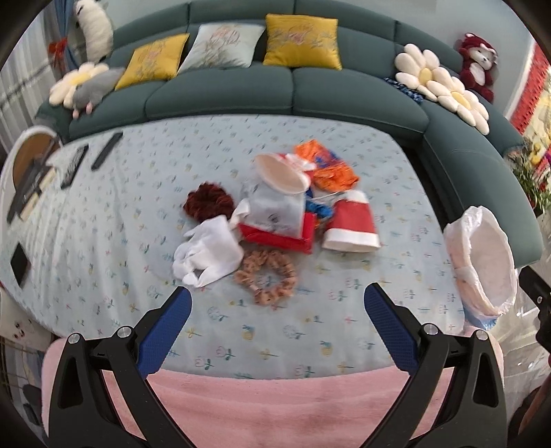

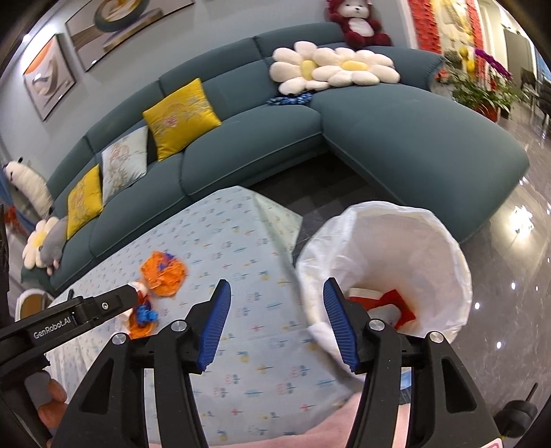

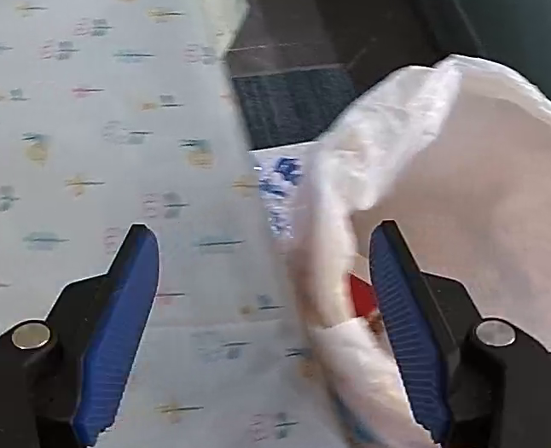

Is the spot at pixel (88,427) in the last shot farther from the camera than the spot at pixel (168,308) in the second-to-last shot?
no
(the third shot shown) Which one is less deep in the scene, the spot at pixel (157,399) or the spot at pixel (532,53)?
the spot at pixel (157,399)
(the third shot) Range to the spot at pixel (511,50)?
approx. 0.559 m
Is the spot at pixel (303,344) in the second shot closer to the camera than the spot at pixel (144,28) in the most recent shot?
yes
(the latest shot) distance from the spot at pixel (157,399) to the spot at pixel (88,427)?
approx. 0.200 m
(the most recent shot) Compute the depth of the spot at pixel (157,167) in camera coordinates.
approx. 0.301 m
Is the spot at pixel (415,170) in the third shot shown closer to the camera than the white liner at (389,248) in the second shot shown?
no
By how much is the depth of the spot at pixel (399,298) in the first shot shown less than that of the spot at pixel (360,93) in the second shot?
0.556 m
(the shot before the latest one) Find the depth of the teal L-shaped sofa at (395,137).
approx. 0.539 m
